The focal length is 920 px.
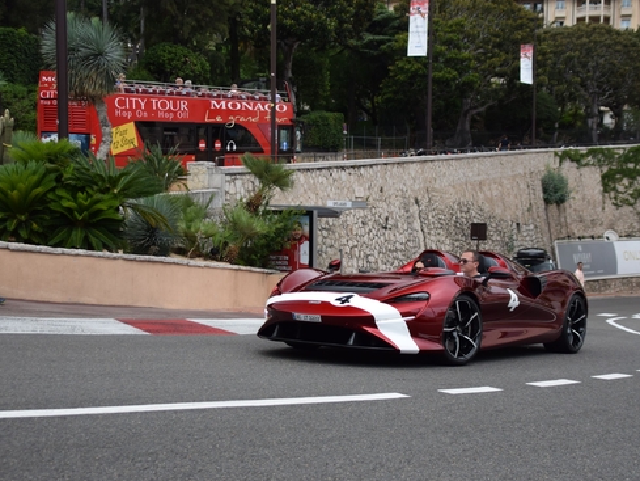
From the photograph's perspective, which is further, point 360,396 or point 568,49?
point 568,49

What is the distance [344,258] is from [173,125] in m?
7.52

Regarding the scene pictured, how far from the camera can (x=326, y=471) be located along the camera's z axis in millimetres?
4800

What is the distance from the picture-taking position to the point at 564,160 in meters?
56.7

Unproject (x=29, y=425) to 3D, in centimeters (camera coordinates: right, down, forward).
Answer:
(-164, 104, 523)

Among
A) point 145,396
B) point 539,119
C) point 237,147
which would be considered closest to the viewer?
point 145,396

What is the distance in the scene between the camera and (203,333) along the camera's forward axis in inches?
416

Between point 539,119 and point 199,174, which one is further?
point 539,119

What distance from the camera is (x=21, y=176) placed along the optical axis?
1374 cm

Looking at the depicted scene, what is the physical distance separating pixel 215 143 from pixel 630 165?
114ft

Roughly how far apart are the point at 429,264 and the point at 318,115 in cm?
3691

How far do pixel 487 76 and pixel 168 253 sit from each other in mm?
52800

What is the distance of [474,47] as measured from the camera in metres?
65.1

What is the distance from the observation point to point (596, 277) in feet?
167

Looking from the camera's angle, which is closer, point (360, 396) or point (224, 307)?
point (360, 396)

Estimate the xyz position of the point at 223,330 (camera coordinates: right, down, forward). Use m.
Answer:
(-1.16, 1.08, 11.08)

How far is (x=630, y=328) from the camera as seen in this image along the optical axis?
72.3ft

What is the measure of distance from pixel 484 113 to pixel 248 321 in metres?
64.2

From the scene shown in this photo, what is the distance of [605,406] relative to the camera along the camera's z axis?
734 cm

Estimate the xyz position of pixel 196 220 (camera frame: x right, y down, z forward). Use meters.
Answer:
(-2.48, -0.39, 18.64)

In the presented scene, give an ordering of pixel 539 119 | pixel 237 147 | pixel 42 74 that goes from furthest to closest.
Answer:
1. pixel 539 119
2. pixel 237 147
3. pixel 42 74

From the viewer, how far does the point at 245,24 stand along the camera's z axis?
5209 centimetres

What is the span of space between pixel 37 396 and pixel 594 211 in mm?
54687
